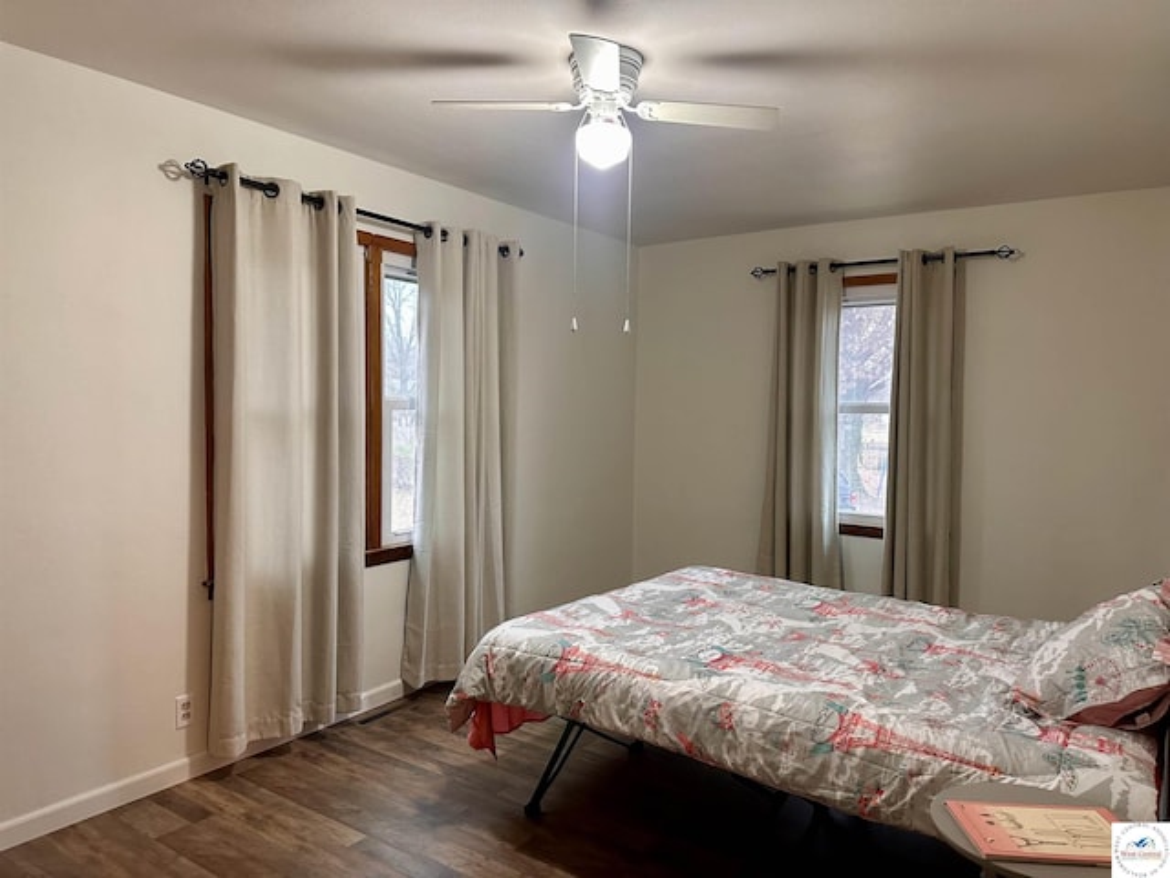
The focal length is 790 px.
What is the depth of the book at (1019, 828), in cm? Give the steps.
Opposite edges: (947, 811), (1116, 820)
Real size: about 29.3 cm
Size in the image = sqrt((1116 - 947)^2 + (820 - 811)^2) = 169 px
Distance = focal length * real size / size in the image = 790 * 29.3 / 169 = 137.0 cm
